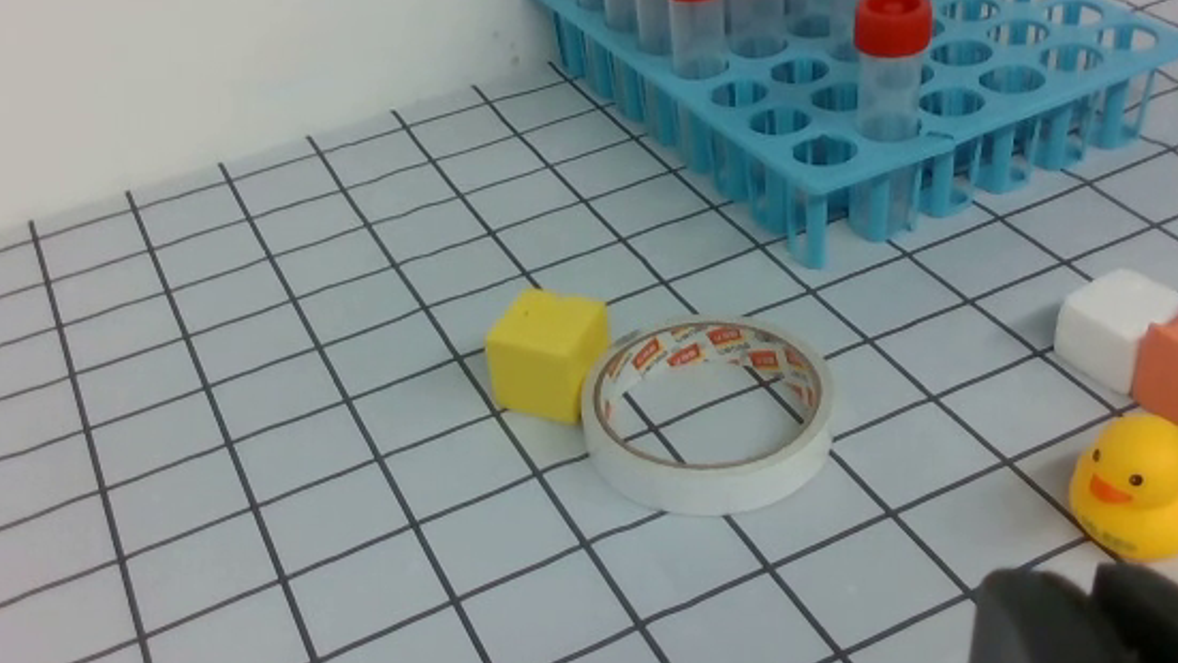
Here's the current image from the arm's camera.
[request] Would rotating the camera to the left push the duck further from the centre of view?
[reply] Yes.
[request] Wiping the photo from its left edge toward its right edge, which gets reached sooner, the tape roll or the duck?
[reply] The tape roll.
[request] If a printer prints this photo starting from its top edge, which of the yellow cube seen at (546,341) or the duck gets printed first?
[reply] The yellow cube.
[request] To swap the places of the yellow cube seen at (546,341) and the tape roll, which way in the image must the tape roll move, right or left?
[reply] Left.
